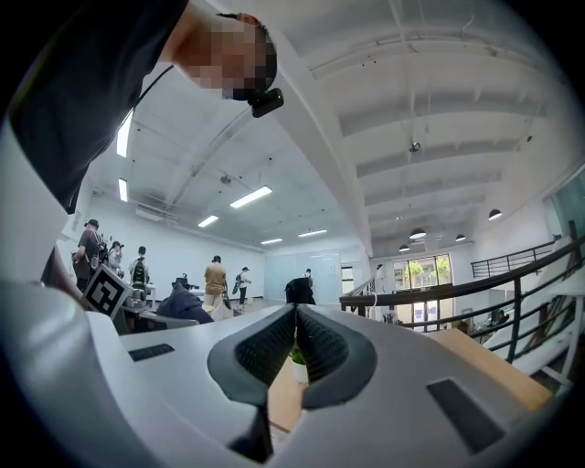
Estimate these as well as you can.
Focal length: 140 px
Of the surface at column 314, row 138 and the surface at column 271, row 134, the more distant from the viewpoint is the surface at column 271, row 134.
